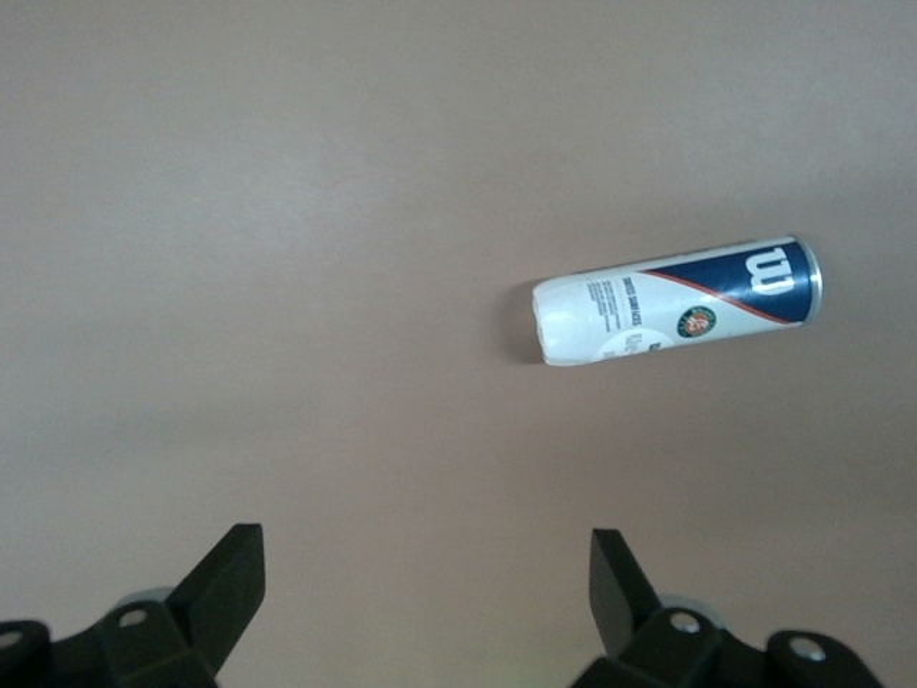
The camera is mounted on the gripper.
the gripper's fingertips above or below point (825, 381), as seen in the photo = below
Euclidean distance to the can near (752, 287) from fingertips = 36 centimeters
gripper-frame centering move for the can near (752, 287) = 23 centimeters right, then 9 centimeters up
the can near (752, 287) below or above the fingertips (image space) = above
